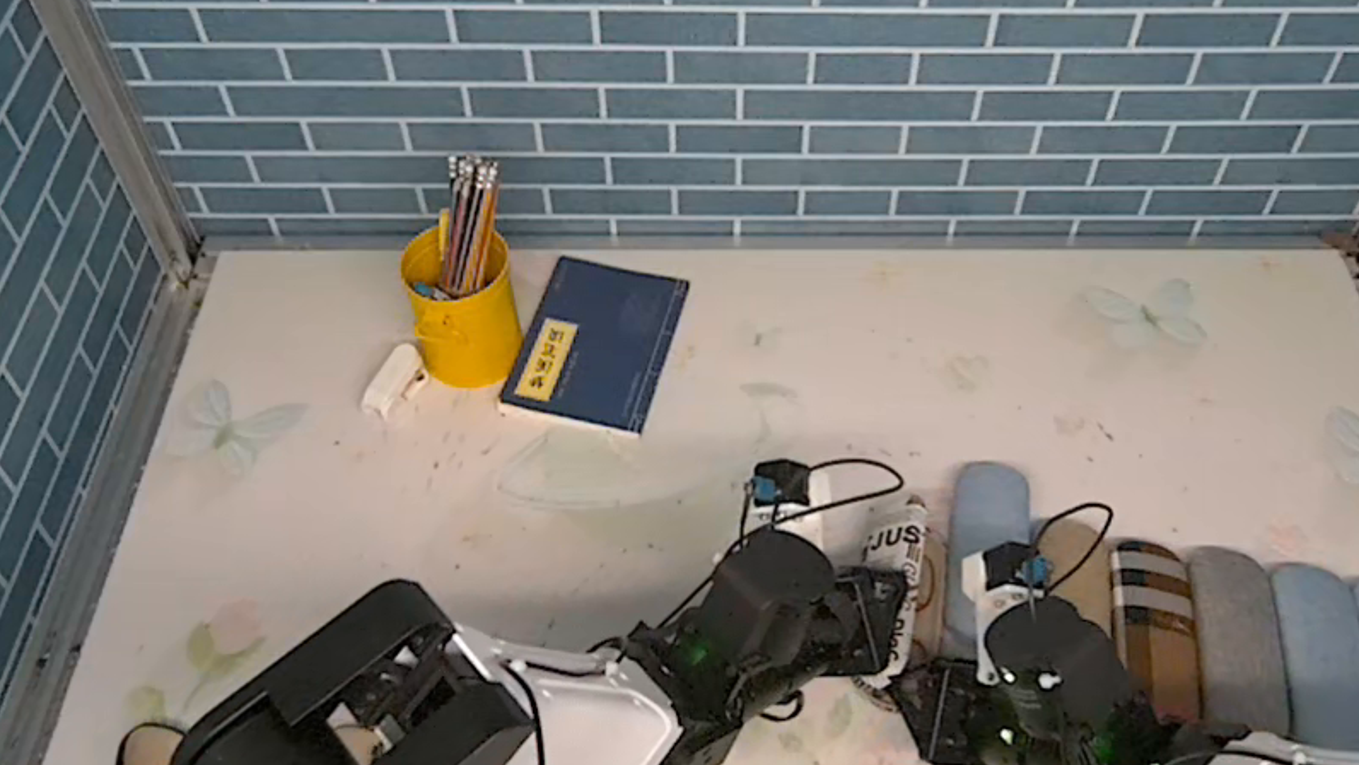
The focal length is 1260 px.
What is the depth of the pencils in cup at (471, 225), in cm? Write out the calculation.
Real size ≈ 12.3 cm
Edge pixels: (468, 297), (474, 153)
Size in pixels = √((474 - 468)² + (297 - 153)²) = 144 px
Distance = focal length × real size / size in pixels = 1260 × 12.3 / 144 = 107.6 cm
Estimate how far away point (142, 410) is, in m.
1.143
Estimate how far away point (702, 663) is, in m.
0.735
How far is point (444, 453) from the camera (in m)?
1.078
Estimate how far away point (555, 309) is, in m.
1.168
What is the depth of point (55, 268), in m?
1.047
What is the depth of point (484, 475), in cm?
106.3
